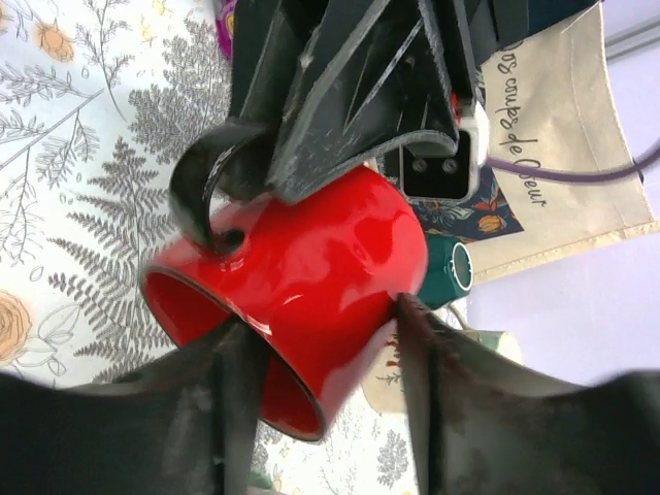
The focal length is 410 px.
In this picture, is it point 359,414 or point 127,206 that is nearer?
point 127,206

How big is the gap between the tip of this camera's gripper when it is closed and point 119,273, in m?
0.170

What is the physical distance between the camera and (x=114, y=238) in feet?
0.838

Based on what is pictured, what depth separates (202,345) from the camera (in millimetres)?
93

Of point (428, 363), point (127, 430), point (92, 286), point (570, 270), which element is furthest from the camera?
point (570, 270)

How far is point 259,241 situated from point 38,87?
21.6cm

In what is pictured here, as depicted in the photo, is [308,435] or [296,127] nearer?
[296,127]

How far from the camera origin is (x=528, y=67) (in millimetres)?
352

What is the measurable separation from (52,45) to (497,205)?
1.239 feet

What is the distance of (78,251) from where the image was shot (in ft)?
0.781

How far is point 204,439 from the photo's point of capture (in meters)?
0.067

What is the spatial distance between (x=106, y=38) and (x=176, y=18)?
0.069 meters

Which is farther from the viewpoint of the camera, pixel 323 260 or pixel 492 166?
pixel 492 166

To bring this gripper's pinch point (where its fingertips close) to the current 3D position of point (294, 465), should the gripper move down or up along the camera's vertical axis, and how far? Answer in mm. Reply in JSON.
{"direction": "down", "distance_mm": 158}

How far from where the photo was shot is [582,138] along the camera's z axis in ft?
1.082

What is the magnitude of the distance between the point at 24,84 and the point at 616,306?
2.134 ft

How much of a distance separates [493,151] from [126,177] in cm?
31.2

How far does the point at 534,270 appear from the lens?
61.3 centimetres

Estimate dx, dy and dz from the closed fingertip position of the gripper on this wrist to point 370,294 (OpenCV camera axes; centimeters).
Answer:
(1.4, -0.6, -1.9)

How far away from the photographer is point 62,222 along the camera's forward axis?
0.234 metres

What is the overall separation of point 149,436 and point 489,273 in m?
0.460

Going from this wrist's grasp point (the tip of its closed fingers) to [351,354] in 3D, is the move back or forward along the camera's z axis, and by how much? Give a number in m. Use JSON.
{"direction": "back", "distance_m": 0.023}

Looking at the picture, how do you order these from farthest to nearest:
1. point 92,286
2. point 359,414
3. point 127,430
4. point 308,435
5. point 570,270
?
1. point 570,270
2. point 359,414
3. point 92,286
4. point 308,435
5. point 127,430

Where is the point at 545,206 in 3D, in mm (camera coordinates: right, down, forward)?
(200, -43, 381)

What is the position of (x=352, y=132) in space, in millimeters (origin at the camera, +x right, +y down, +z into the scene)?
(6, -38, 130)

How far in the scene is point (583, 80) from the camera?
317 millimetres

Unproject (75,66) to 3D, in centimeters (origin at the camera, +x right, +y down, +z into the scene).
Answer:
(-16.5, -11.8, 25.4)
